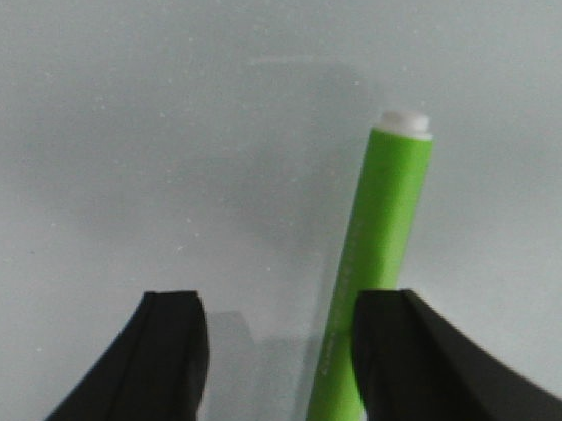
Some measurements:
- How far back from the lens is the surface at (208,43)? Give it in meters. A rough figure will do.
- 0.13 meters
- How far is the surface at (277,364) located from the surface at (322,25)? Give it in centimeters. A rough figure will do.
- 10 centimeters
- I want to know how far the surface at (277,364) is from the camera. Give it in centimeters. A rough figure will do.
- 15 centimeters
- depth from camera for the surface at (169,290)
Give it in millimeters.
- 148 millimeters
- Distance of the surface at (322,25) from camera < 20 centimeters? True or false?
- True
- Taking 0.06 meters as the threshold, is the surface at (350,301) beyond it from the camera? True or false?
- True
